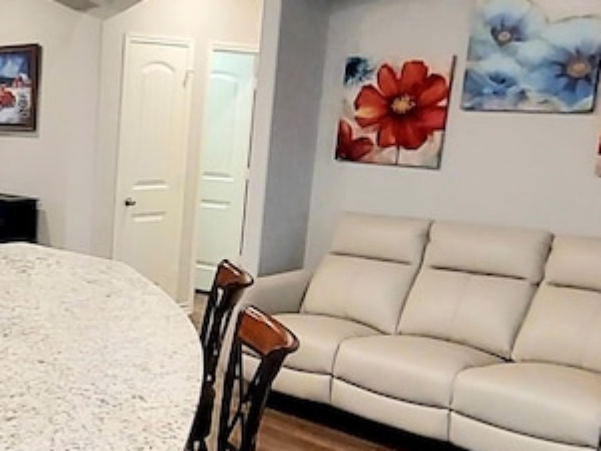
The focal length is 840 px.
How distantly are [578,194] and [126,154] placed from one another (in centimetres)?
343

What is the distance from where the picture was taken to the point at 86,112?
248 inches

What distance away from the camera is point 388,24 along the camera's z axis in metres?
4.94

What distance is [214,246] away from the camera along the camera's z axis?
7658mm

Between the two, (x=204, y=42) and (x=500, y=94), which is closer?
(x=500, y=94)

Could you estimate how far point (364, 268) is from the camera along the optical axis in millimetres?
4583

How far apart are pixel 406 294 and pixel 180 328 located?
88.1 inches

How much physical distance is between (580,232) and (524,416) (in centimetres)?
119

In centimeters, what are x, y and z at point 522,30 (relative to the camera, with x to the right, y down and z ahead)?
(113, -98, 431)

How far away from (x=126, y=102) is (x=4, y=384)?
467 centimetres

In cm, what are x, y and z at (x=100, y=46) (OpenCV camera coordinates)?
(-138, -123, 616)

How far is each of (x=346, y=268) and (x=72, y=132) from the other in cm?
276

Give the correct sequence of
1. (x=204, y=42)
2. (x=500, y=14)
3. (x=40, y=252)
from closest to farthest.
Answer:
(x=40, y=252), (x=500, y=14), (x=204, y=42)

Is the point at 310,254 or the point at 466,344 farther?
the point at 310,254

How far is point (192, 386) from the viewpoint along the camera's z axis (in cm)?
184

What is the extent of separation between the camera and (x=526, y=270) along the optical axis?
160 inches

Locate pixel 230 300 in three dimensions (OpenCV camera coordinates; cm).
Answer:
(-21, 23, 261)

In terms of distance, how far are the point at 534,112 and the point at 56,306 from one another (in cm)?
271

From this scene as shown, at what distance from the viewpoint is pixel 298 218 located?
526 cm

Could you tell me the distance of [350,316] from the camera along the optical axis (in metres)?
4.49

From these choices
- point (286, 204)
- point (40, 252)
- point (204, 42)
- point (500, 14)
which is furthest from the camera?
point (204, 42)

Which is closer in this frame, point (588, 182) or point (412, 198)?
point (588, 182)

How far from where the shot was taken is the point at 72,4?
6211 mm
